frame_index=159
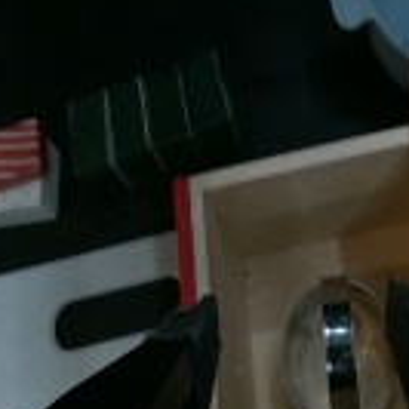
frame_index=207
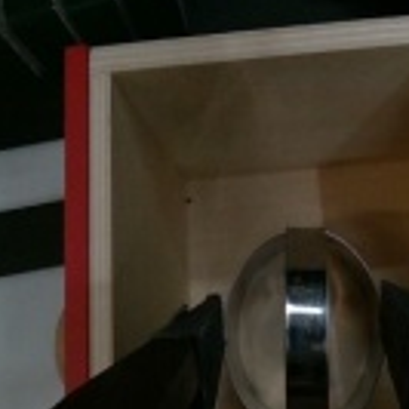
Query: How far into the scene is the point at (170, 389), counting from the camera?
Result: 9.1 cm.
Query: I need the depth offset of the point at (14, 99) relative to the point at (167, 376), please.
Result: 15.0 cm.
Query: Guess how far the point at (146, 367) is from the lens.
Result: 9.9 cm.
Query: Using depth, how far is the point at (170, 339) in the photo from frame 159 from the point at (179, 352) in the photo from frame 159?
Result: 0.7 cm.
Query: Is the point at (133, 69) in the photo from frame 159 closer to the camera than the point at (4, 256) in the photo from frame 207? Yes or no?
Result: No.
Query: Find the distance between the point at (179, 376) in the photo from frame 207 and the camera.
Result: 9.7 cm.
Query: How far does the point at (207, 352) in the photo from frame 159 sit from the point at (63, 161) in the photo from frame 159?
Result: 27.5 cm.
